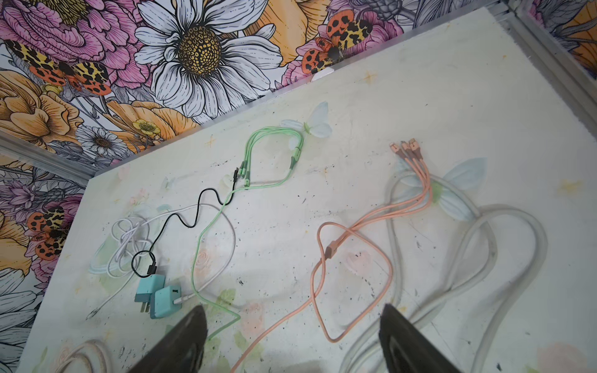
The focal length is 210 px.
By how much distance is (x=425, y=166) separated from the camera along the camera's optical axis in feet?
0.949

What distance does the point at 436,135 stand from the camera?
0.307 meters

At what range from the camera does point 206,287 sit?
36.7cm

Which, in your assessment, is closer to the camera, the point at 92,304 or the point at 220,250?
the point at 220,250

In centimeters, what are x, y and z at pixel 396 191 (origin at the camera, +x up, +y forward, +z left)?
(0.7, 30.0, -15.0)

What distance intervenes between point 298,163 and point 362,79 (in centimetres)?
19.9

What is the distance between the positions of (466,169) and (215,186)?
1.422 feet

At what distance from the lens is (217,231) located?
0.404 m

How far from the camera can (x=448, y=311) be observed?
0.758 feet

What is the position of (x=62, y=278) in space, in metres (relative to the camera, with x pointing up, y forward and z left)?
(-0.199, 0.554, 0.613)

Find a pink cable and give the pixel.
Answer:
(352,246)

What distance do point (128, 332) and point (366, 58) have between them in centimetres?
68.3

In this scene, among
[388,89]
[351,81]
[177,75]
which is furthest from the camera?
[177,75]

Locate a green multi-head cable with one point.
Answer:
[274, 154]

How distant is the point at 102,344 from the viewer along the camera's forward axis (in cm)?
41.5

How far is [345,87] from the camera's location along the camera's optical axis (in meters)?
0.409

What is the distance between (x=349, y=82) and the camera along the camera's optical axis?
410 millimetres

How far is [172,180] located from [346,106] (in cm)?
43.6

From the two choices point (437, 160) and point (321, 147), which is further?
point (321, 147)
